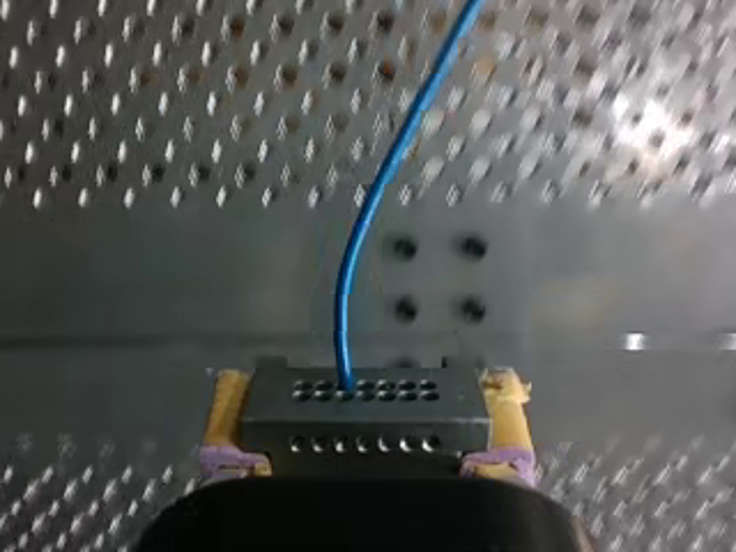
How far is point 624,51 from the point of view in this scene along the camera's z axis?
280mm

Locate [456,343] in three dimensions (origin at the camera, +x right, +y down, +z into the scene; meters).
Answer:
(0.040, 0.031, 0.314)

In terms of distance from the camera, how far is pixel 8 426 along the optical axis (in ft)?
1.088

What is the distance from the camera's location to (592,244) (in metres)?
0.300

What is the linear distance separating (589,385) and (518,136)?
11.8cm

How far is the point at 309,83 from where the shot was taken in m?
0.285

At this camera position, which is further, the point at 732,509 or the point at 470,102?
the point at 732,509

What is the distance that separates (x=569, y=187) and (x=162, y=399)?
0.683ft

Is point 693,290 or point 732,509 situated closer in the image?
point 693,290

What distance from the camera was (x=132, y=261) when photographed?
307mm

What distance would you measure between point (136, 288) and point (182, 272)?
0.023 meters

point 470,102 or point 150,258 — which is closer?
point 470,102

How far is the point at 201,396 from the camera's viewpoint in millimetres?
325

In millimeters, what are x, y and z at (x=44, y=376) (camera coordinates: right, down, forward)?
(-152, 47, 324)

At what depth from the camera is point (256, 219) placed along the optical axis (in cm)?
30.1

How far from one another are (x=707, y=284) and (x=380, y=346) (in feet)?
0.475

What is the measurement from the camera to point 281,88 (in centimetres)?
28.6
